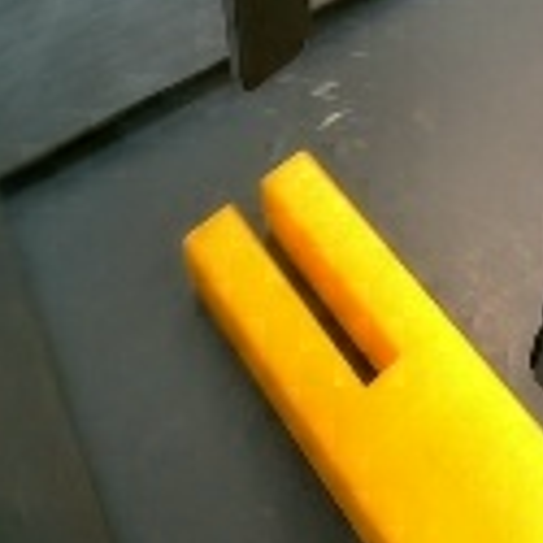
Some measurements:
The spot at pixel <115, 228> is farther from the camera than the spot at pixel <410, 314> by 0.060 m.
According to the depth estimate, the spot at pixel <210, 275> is 0.230 m from the camera.
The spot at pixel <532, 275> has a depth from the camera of 0.239 m.
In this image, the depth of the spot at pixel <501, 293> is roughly 0.237 m.
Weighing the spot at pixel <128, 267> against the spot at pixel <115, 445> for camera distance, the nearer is the spot at pixel <115, 445>.
